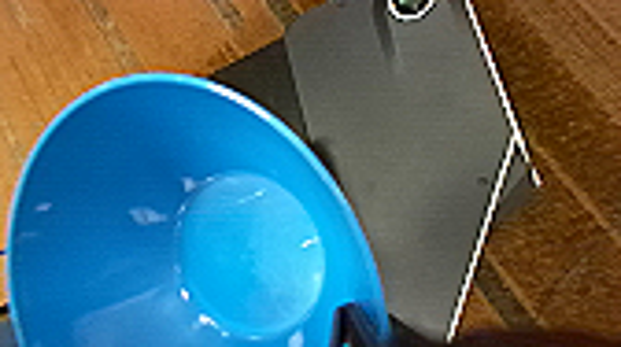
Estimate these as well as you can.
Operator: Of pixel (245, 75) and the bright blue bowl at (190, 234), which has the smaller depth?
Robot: bright blue bowl at (190, 234)
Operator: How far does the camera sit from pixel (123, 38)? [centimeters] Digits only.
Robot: 94.6
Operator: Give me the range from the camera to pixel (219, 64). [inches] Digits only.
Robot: 32.7
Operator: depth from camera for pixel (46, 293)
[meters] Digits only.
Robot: 0.151
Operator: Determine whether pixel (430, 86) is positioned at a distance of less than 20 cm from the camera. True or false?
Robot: False.
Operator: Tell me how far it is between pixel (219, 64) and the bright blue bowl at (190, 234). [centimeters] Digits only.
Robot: 73.6
